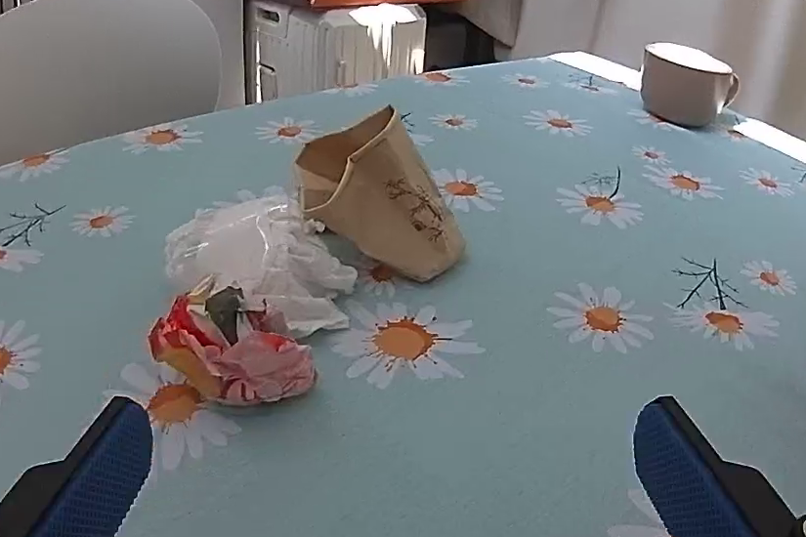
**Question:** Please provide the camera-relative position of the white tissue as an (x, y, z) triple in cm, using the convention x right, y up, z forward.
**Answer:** -5.6, -1.0, 25.9

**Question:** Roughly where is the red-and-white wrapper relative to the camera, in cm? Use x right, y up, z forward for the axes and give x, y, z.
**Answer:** -5.6, -4.3, 20.9

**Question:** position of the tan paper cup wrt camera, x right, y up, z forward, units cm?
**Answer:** -0.4, 1.3, 29.7

